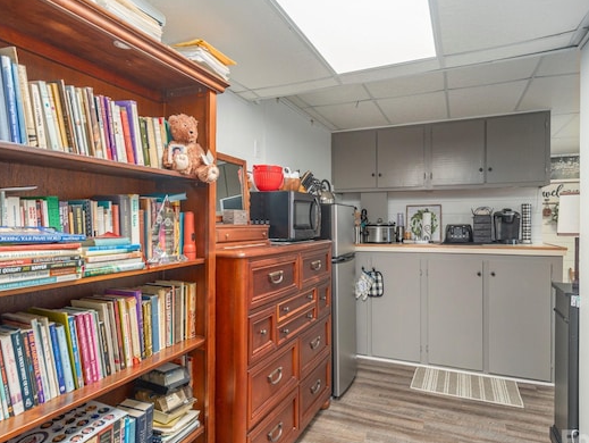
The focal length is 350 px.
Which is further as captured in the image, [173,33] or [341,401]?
[341,401]

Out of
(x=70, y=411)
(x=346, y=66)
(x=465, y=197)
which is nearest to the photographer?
(x=70, y=411)

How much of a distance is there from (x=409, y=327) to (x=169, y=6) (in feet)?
10.2

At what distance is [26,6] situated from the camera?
98 centimetres

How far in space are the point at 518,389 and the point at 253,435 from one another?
237cm

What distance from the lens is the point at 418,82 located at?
2.47 meters

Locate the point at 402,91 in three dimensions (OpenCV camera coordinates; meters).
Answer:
(0.85, -1.02, 2.67)

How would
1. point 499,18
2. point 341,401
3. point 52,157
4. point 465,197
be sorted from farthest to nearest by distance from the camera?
1. point 465,197
2. point 341,401
3. point 499,18
4. point 52,157

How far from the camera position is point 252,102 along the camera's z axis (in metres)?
2.63

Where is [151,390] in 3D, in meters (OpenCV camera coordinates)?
(-0.58, 0.69, 1.45)

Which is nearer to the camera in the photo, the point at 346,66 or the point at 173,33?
the point at 173,33

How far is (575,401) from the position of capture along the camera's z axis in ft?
5.56

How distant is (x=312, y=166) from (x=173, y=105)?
2039 millimetres

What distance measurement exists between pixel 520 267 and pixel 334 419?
200cm

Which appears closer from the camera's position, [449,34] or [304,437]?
[449,34]

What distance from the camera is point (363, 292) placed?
335cm

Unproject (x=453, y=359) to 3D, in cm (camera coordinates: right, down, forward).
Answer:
(148, 128, 312)

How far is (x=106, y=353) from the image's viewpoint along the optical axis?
118cm

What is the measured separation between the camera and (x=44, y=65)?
1.22 meters

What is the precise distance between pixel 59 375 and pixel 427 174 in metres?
3.34

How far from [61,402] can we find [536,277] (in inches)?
128

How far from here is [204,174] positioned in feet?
4.69

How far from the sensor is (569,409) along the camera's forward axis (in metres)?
1.72
